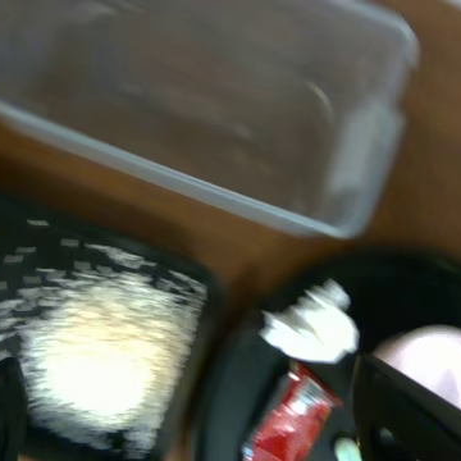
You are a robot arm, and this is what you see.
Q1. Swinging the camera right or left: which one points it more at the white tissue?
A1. Right

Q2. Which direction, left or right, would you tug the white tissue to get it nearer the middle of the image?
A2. Left

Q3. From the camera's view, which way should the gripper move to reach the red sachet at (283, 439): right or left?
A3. Right

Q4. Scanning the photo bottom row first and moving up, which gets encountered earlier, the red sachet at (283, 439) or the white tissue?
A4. The red sachet

